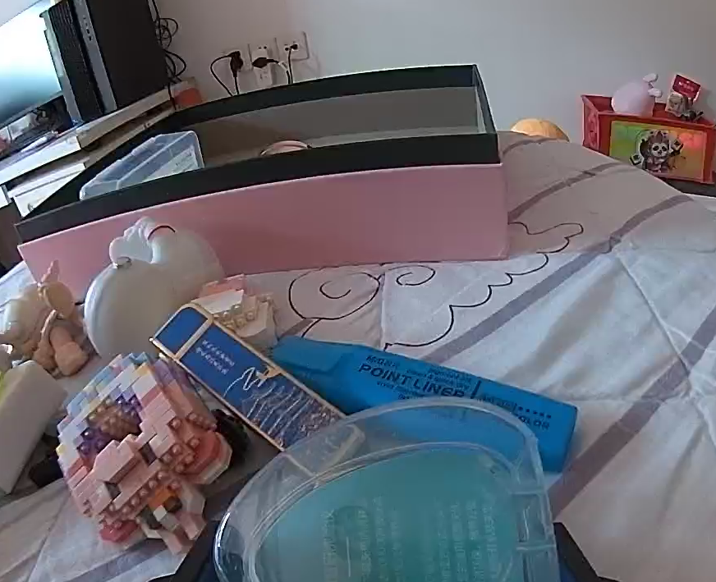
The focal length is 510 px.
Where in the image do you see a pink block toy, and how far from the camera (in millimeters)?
(137, 457), 125 millimeters

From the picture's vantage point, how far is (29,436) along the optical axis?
0.526ft

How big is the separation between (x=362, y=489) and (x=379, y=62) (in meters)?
1.386

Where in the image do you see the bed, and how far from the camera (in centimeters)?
(364, 300), 21.3 centimeters

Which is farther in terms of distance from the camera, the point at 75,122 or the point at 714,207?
the point at 75,122

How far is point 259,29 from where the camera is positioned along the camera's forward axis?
4.280 feet

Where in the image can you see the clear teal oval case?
[392,547]

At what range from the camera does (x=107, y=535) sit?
0.126 metres

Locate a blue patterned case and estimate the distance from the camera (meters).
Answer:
(244, 375), 0.151 meters

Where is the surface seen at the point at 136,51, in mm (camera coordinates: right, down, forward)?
(-603, -697, 1203)

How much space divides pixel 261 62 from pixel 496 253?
51.93 inches

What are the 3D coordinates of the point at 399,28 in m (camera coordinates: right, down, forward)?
(0.100, -0.723, 1.241)

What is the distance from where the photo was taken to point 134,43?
1193mm

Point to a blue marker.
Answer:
[433, 390]

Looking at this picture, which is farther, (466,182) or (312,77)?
(312,77)

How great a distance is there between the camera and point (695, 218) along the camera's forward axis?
23.9 centimetres

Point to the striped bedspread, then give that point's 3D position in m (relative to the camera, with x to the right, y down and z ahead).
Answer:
[679,375], at (0.109, 0.023, 0.145)

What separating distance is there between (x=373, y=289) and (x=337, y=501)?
0.128 m

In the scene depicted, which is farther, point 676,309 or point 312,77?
point 312,77

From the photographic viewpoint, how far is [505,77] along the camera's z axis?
1252mm

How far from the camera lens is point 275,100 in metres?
0.433

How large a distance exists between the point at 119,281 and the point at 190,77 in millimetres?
1450

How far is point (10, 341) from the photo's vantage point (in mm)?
210
